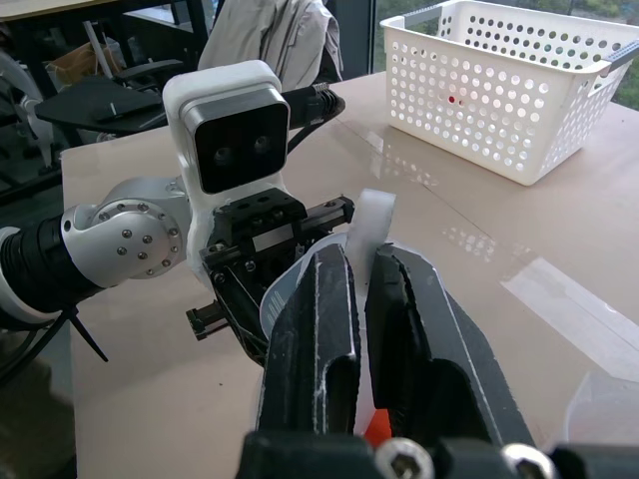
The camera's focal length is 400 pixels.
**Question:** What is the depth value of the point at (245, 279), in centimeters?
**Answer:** 16.5 centimeters

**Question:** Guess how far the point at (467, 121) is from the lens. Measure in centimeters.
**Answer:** 46.4 centimeters

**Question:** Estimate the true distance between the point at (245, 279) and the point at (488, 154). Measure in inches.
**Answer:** 15.3 inches

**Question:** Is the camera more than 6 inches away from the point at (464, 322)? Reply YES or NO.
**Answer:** NO

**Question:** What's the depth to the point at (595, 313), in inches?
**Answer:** 12.3 inches

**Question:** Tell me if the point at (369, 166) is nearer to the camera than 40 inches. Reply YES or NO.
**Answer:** YES

